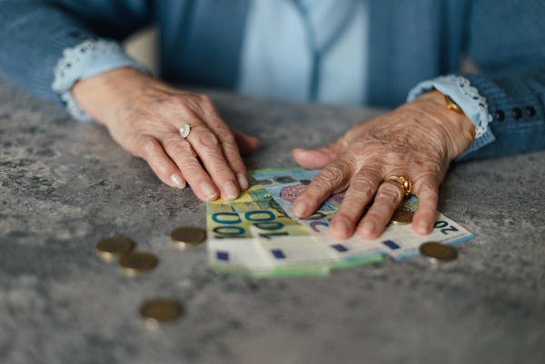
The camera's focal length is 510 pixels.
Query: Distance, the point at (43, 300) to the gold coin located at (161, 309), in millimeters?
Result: 60 mm.
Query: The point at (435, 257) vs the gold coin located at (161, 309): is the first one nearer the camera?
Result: No.
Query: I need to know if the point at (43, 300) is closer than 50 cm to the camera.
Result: Yes.
